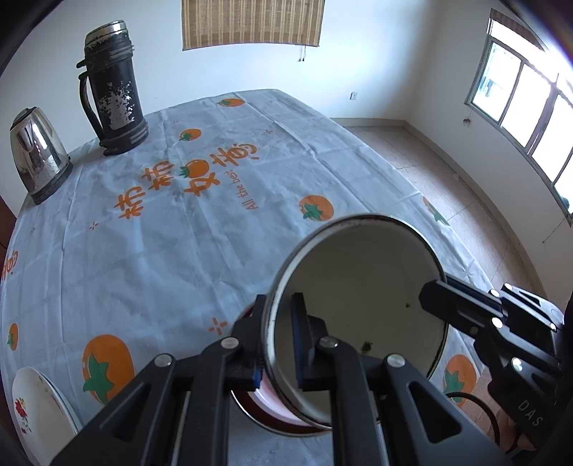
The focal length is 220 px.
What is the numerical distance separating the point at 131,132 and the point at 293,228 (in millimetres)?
439

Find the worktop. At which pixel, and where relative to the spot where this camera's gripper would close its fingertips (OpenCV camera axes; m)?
(150,258), offset (-0.169, -0.017, 0.121)

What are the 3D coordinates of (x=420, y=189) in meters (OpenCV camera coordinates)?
(1.365, -0.541, 1.771)

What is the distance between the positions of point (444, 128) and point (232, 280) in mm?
3383

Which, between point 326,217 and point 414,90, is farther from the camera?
point 414,90

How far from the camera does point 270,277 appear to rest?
0.836ft

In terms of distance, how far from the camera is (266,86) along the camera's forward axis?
1.57 meters

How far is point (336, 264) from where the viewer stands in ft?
0.39

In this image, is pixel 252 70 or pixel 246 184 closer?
pixel 246 184

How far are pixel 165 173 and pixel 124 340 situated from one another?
289 mm

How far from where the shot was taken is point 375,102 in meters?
2.17

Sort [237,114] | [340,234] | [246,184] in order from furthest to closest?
1. [237,114]
2. [246,184]
3. [340,234]

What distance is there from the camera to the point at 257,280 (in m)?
0.25

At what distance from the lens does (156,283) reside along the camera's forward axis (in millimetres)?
234

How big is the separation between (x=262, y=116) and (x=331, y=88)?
1941 mm

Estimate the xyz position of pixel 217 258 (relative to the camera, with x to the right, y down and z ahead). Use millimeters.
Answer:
(-77, 16, 262)

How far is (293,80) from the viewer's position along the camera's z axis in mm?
1610

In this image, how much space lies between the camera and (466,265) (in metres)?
0.29

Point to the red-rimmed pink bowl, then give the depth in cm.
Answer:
[265,402], 12.1 cm
